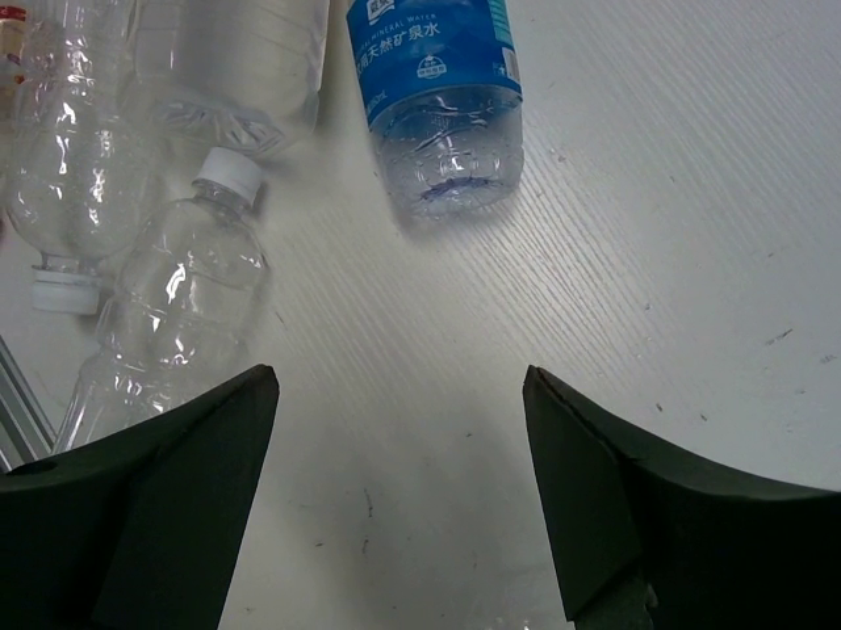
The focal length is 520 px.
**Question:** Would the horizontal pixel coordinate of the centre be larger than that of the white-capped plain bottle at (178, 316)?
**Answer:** yes

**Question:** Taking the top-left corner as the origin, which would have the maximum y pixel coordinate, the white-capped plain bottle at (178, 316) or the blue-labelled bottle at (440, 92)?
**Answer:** the white-capped plain bottle

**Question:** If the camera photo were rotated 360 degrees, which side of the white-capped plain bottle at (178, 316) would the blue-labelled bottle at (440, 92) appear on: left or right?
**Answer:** right

